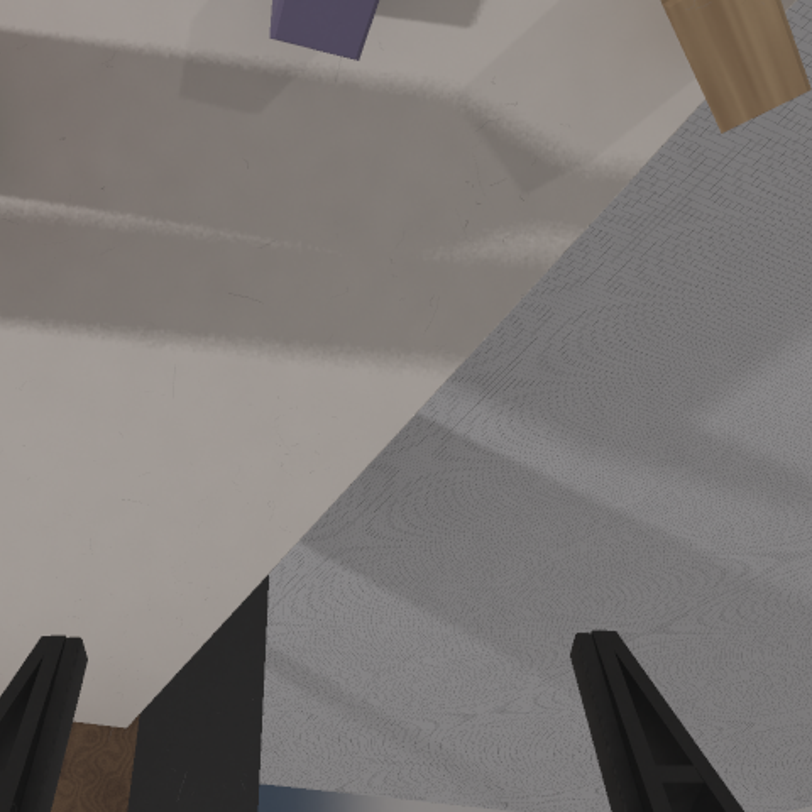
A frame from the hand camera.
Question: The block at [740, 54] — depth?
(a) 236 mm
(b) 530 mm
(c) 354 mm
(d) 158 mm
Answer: (a)

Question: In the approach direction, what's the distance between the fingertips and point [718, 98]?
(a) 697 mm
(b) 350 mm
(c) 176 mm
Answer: (c)

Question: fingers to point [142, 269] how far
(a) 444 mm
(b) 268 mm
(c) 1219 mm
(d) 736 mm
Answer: (b)

